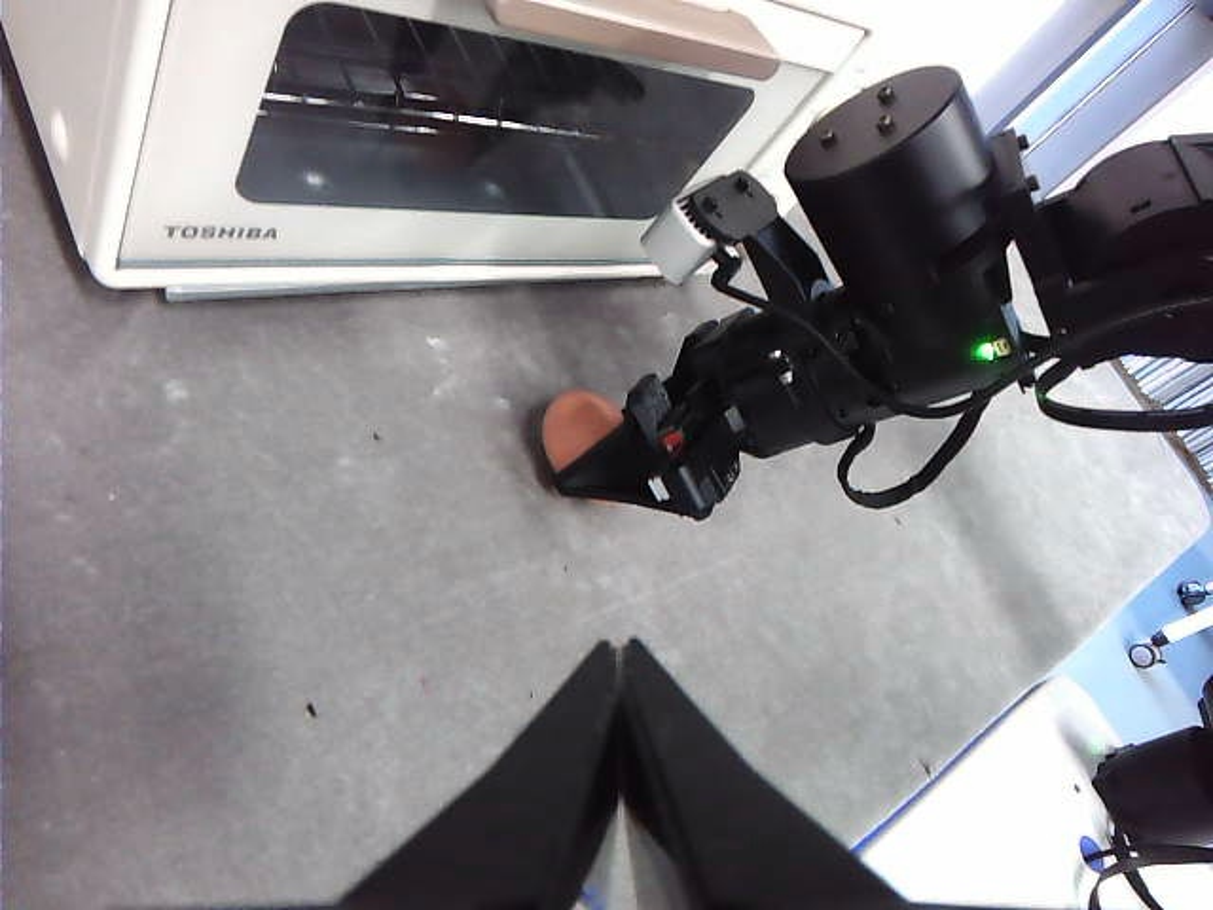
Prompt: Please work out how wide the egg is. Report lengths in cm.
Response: ~3.9 cm

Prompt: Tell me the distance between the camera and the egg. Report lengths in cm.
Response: ~40.7 cm

